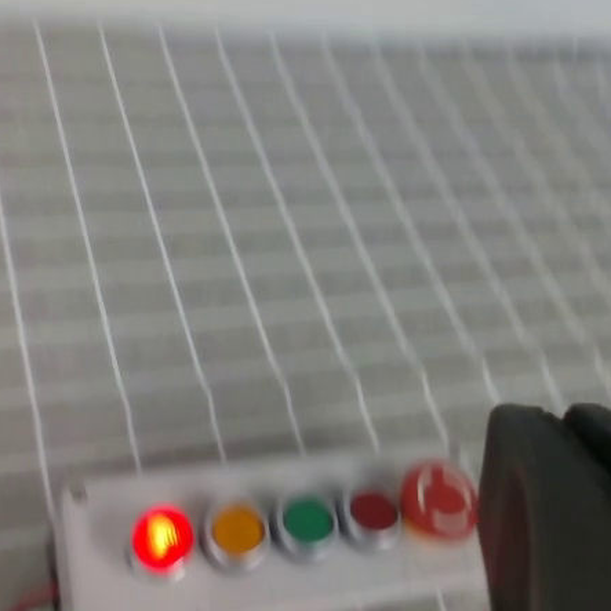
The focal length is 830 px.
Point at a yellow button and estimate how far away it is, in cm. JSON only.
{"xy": [237, 527], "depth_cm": 35.6}
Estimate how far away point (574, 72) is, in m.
0.769
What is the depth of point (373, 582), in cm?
36.7
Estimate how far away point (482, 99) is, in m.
0.710
